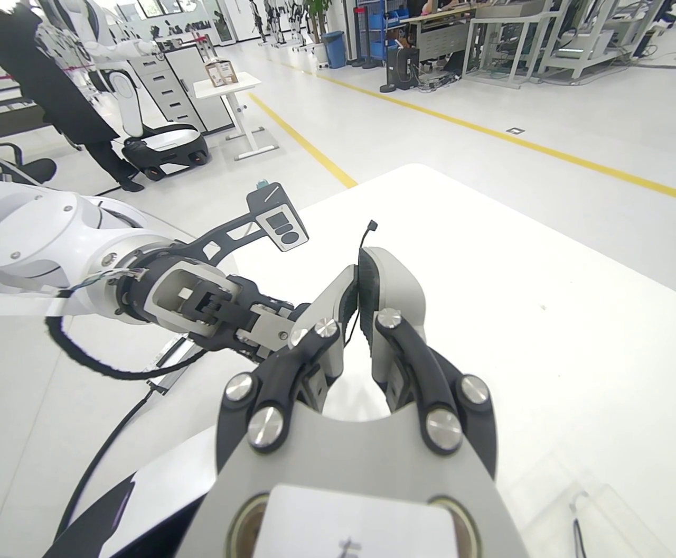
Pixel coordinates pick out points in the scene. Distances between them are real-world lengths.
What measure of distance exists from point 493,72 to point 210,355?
15.379 ft

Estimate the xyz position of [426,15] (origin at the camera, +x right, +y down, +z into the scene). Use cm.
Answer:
(88.0, -318.6, 304.8)

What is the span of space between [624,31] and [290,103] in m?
4.411

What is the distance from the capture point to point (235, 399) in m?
0.064

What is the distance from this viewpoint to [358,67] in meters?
4.637

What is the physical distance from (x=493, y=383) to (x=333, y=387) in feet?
0.723

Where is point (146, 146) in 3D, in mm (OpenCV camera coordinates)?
(-2023, -1096, 2245)

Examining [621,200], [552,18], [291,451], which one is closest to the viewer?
[291,451]

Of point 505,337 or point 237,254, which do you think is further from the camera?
point 237,254

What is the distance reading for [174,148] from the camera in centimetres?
237.5

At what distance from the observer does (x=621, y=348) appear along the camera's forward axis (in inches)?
12.80

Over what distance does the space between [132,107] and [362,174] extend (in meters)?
2.205

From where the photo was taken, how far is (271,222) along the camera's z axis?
0.749 feet

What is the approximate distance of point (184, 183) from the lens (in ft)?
7.823

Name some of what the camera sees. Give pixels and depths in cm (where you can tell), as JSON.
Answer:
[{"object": "zip tie", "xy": [372, 226]}, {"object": "table", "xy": [529, 275], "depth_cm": 41.9}]

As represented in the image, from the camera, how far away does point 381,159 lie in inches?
87.28

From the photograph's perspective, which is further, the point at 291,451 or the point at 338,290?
the point at 338,290

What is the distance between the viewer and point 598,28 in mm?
2494
